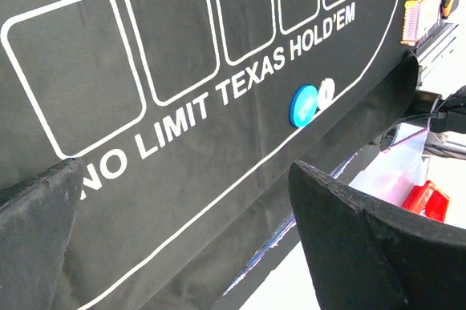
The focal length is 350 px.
how far is the blue button away from the gripper tips
Round it. From the end effector fingertips to the blue button it is 0.28 m.
